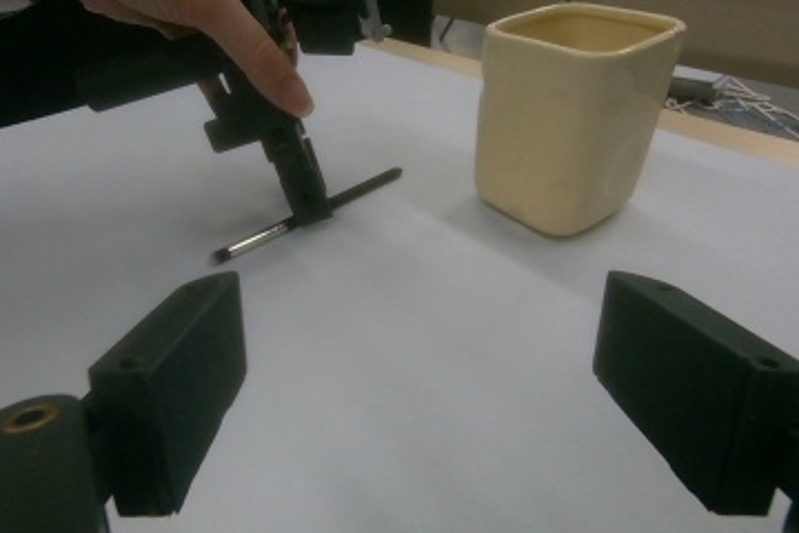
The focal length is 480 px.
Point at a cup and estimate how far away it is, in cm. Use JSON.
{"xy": [573, 109], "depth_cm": 23.5}
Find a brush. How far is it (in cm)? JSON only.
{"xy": [351, 194], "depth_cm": 33.7}
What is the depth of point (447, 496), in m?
0.178
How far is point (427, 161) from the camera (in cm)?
37.6
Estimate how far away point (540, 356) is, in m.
0.225
